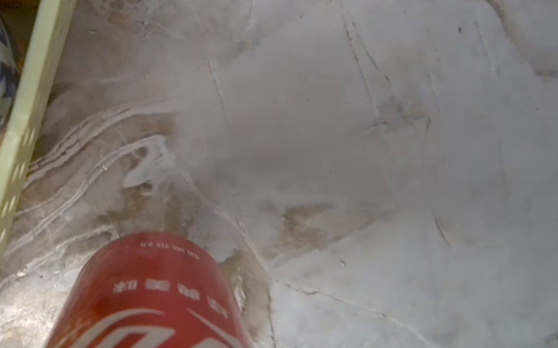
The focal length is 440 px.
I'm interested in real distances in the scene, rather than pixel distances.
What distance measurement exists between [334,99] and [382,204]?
0.057 m

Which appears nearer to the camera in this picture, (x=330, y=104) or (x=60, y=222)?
(x=60, y=222)

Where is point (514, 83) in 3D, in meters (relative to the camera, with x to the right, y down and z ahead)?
(0.113, -0.044, 0.272)

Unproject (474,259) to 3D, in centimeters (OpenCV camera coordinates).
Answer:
(9.5, 4.2, 27.2)

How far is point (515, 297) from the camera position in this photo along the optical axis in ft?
0.925

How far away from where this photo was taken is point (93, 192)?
0.659 feet

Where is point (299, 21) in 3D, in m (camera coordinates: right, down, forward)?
(0.007, -0.072, 0.231)

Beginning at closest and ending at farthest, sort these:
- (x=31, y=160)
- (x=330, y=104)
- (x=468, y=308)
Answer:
(x=31, y=160)
(x=330, y=104)
(x=468, y=308)

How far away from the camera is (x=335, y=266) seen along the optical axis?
0.809ft

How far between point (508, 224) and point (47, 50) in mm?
248

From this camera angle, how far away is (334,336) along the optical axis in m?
0.249

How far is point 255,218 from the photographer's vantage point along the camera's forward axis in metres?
0.230

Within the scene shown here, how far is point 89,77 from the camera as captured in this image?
7.75 inches

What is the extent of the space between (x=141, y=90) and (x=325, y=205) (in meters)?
0.109

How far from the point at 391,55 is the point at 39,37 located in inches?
7.15

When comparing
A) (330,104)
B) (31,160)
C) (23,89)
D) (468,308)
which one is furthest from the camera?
(468,308)

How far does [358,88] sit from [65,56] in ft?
0.486

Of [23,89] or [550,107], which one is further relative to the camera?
[550,107]

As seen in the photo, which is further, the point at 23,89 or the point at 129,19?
the point at 129,19

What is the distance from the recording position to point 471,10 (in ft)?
0.856

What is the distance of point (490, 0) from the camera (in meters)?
0.264

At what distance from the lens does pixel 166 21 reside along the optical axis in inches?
8.20

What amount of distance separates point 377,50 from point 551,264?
0.143 metres
